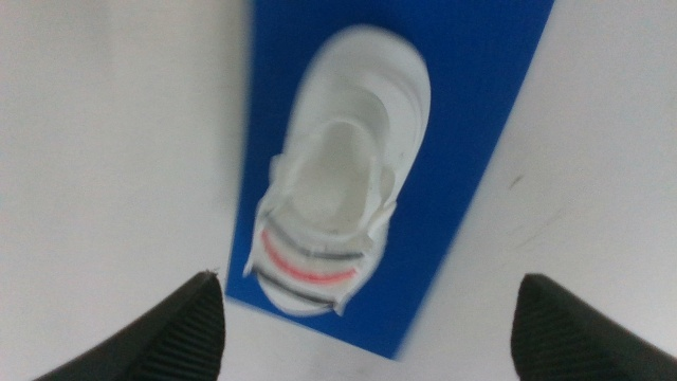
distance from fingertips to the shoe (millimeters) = 76
